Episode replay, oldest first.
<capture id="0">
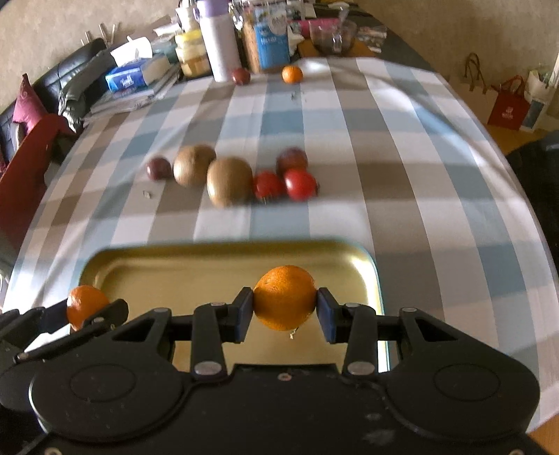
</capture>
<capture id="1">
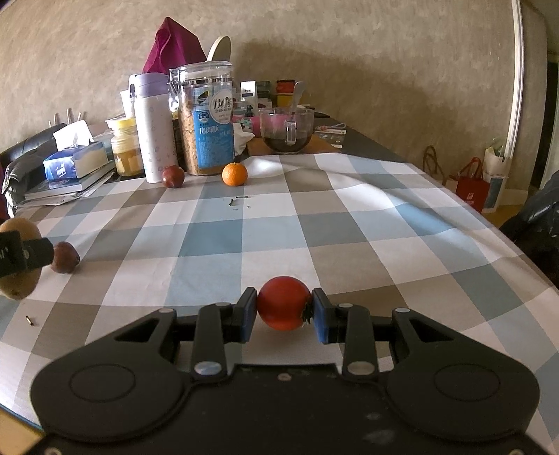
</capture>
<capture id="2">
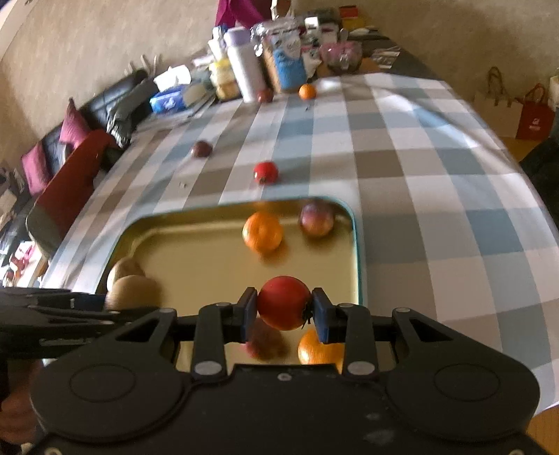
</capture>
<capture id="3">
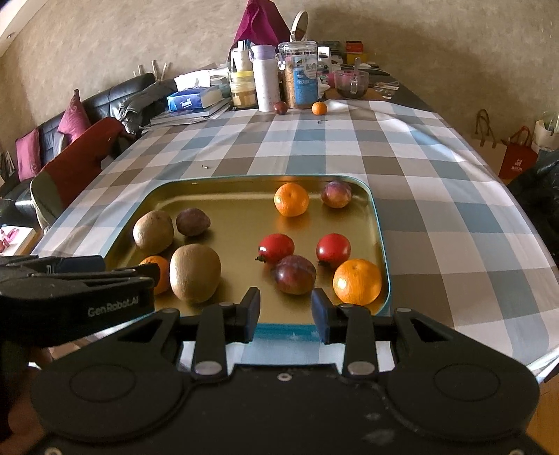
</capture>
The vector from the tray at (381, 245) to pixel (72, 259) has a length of 27.1 centimetres.
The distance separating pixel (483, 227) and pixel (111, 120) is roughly 100.7 centimetres.
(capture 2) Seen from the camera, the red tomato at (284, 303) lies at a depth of 12.8 centimetres.
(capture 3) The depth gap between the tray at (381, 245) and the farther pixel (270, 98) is 40.2 centimetres.
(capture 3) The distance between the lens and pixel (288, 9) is 123.1 centimetres.
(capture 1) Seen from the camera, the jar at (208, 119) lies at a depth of 36.7 centimetres.
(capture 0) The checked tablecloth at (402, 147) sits 32.4 centimetres from the camera.
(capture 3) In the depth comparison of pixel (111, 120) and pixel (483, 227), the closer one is pixel (483, 227).
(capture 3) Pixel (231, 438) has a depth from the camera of 3.5 centimetres.
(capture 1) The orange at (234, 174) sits 36.7 centimetres from the camera.
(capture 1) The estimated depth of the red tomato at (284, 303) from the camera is 12.9 centimetres.
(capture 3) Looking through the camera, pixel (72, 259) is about 14.9 centimetres away.
